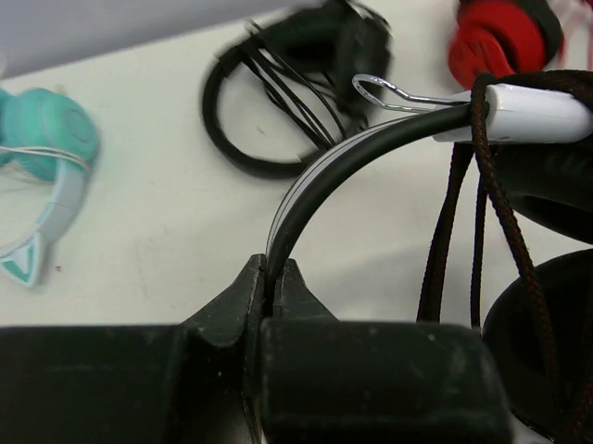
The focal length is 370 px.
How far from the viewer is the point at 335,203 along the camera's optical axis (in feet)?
1.113

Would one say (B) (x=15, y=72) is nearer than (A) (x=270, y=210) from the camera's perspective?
No

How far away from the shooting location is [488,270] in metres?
0.300

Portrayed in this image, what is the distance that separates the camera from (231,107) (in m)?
0.394

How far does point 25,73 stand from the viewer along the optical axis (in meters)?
0.465

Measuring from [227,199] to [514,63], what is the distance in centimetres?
27.9

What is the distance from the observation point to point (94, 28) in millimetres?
429

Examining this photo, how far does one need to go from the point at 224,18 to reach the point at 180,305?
1.152 ft

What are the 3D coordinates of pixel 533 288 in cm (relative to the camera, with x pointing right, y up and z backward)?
(8.1, -2.1, -12.0)

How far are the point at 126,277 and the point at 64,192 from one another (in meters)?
0.102

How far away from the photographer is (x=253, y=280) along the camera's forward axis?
0.114 meters

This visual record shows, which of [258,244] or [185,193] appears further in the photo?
[185,193]

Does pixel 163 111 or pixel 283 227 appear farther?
pixel 163 111

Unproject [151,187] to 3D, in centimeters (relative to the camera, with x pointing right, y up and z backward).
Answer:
(-14.1, 3.9, -37.1)

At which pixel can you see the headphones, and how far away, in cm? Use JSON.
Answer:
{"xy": [533, 111], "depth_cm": 11.3}

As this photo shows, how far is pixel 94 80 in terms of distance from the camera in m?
0.436

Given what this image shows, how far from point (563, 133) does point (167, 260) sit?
31.0 cm

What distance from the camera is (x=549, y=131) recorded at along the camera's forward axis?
0.381 ft
